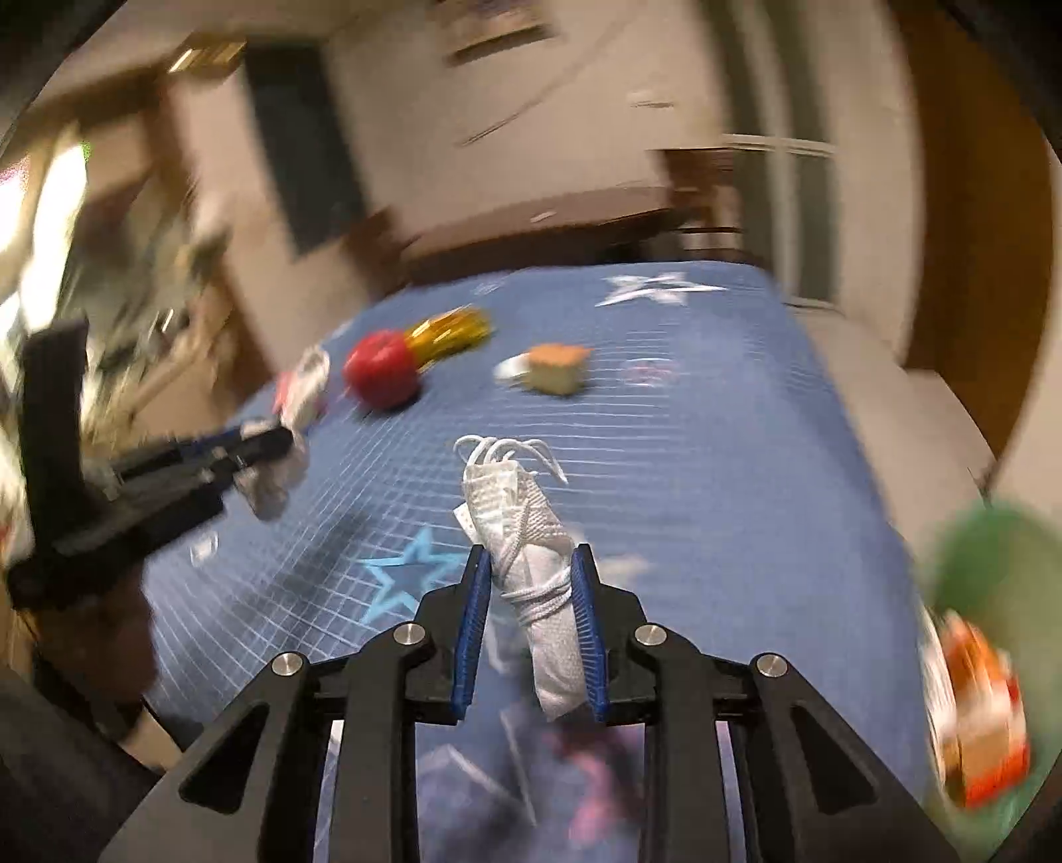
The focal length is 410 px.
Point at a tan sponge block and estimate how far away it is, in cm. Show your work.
Location: (555, 366)
Opposite edges: (528, 366), (585, 372)
Size in the image = sqrt((585 - 528)^2 + (372 - 366)^2) = 57 px
Physical size: about 4.6 cm
Distance = focal length * physical size / size in the image = 410 * 4.6 / 57 = 33.1 cm
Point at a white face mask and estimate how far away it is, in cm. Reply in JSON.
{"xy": [506, 514], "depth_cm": 13.4}
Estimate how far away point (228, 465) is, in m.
0.160
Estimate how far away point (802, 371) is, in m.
0.286
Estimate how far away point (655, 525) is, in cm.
21.1
